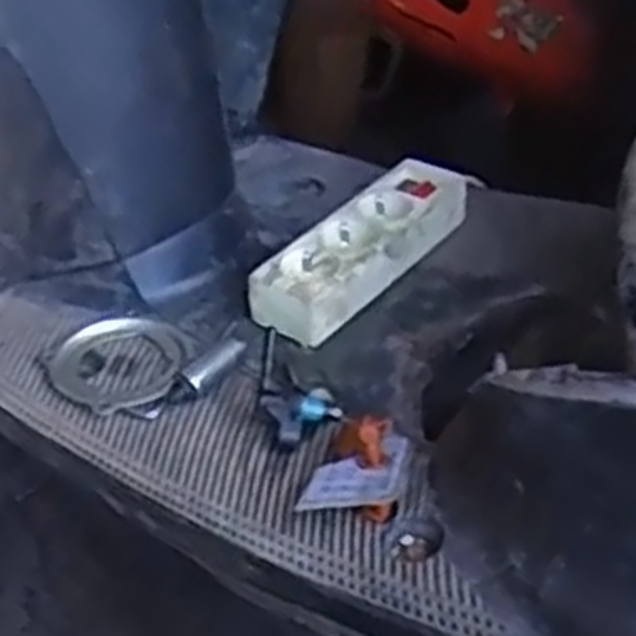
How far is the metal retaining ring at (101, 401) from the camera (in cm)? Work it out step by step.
Edge pixels: (49, 381), (192, 345)
True size ≈ 9.4 cm
Size in the image = √((192 − 49)² + (381 − 345)²) = 147 px
Focal length ≈ 1110 px
Distance from the camera = focal length × true size / size in the image = 1110 × 9.4 / 147 = 71.0 cm
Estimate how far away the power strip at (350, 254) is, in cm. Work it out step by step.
Edge pixels: (263, 327), (451, 171)
True size ≈ 16.8 cm
Size in the image = √((451 − 263)² + (327 − 171)²) = 244 px
Distance from the camera = focal length × true size / size in the image = 1110 × 16.8 / 244 = 76.4 cm
